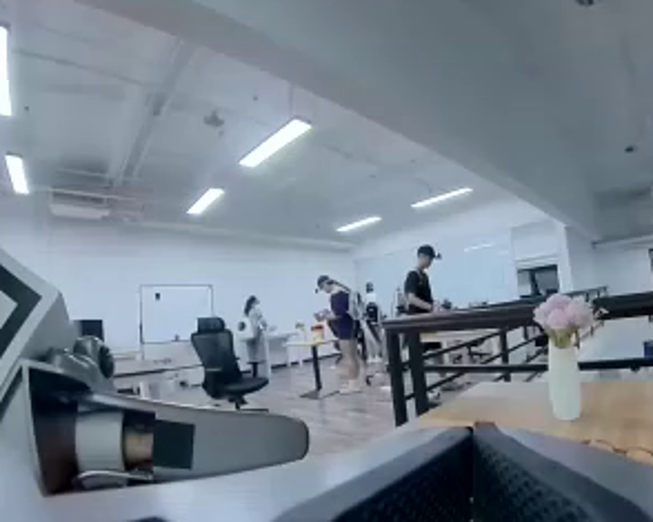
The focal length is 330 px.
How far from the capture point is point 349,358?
431.0 cm

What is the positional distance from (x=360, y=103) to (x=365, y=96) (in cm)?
6.0

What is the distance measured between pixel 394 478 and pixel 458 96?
255.6 centimetres

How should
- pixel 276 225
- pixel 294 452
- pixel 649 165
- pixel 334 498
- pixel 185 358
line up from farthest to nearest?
pixel 276 225, pixel 185 358, pixel 649 165, pixel 294 452, pixel 334 498

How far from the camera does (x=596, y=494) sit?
0.048 metres

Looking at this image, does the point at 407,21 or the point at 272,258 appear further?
the point at 272,258

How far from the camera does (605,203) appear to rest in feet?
14.447

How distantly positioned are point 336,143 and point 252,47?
116.00 inches

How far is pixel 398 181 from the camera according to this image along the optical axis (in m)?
5.101

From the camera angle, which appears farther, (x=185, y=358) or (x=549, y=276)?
(x=185, y=358)

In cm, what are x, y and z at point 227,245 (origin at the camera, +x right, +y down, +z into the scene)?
(-176.4, -27.0, 638.8)

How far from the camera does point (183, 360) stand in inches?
215.51

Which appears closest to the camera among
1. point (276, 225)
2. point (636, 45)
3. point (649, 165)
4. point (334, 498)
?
point (334, 498)

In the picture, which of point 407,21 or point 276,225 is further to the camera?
point 276,225

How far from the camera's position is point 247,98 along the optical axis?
3.650m

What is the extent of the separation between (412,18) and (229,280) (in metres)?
5.204

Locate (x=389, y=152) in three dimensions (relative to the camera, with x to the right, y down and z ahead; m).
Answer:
(0.776, -1.464, 4.394)

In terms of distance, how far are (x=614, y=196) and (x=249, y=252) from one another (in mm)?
6640

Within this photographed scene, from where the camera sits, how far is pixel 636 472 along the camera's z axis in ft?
0.164

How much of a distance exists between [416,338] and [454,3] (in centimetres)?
259.0

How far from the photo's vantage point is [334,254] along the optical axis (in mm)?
6400

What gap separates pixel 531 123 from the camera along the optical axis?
2826 millimetres

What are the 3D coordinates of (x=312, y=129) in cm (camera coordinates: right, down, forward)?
(-23.7, -156.0, 409.3)
